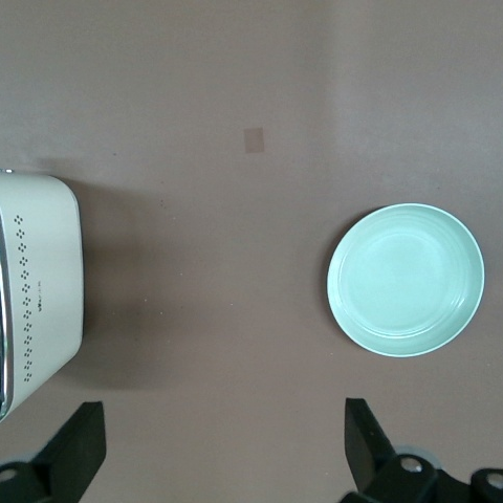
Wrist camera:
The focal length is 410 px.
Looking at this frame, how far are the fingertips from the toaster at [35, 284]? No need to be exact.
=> about 32 centimeters
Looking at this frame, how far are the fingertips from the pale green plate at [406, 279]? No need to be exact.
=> about 42 centimeters
